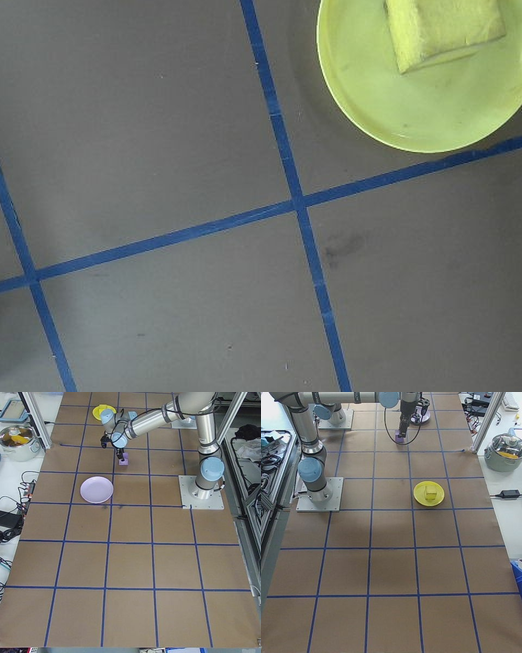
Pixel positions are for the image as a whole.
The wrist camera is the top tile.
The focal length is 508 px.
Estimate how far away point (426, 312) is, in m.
0.46
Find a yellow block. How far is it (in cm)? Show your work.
Pixel: (446, 27)
Edge pixels: (392, 36), (500, 15)
Span in the image = sqrt((500 - 392)^2 + (36 - 15)^2) = 110 px
Actual span: about 8.0 cm
Distance = focal length * actual span / span in the image = 508 * 8.0 / 110 = 36.9 cm
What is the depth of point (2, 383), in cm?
46.5
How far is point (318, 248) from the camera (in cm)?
44.8
